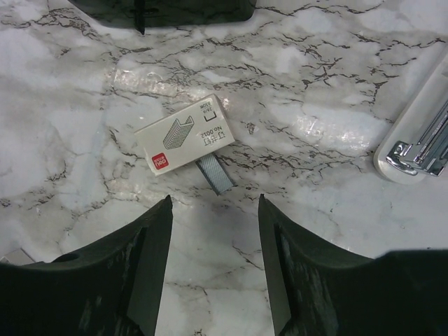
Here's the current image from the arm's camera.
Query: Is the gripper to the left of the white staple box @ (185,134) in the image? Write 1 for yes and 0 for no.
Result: 0
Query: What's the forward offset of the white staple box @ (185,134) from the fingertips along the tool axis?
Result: 0.040 meters
